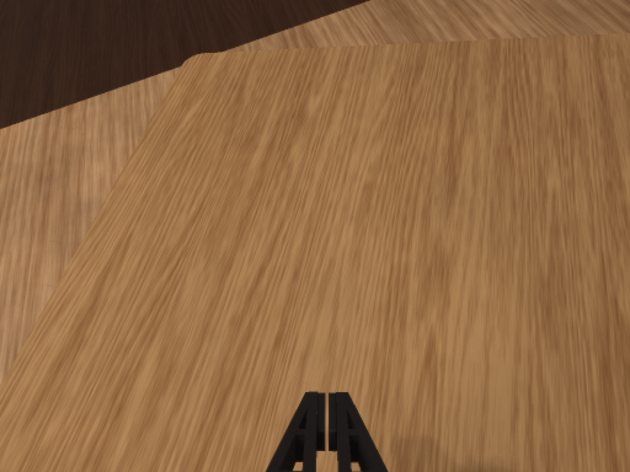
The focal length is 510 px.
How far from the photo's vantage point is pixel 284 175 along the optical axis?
0.333 metres

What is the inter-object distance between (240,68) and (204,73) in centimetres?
3.1

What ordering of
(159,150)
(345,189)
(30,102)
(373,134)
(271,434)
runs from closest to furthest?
1. (271,434)
2. (345,189)
3. (373,134)
4. (159,150)
5. (30,102)

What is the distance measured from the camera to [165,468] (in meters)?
0.238

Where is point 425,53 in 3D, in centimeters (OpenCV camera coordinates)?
(8.2, -13.6, 37.6)

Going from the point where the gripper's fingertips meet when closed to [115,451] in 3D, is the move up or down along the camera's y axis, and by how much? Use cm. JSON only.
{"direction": "down", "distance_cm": 5.3}

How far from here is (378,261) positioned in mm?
280

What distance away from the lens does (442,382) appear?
0.769ft

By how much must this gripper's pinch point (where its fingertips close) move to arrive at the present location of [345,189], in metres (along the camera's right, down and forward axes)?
(0.015, -0.081, 0.155)

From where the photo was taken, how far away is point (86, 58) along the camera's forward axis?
2254 millimetres

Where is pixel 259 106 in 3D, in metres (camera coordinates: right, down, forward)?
(-0.042, -0.097, 0.381)

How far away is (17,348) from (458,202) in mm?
270

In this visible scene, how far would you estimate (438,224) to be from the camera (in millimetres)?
286

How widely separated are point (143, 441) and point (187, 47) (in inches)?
84.06

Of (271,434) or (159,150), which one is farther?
(159,150)

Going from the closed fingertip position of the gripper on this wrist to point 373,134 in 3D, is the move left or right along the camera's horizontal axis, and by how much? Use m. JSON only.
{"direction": "right", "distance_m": 0.035}

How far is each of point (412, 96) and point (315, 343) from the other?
19.0 centimetres

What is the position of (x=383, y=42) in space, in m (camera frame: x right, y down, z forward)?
(0.053, -0.151, 0.395)

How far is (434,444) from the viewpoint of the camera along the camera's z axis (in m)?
0.220

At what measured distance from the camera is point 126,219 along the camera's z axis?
340 millimetres

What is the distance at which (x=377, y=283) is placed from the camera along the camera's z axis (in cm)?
27.2

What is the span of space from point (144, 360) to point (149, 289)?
0.149 ft

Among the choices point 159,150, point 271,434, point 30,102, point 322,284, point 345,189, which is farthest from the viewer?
point 30,102

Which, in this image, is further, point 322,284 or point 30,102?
point 30,102

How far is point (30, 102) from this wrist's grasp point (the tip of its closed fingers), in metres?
2.396

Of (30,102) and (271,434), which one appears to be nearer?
(271,434)

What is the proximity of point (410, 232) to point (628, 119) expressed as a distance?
0.149 m
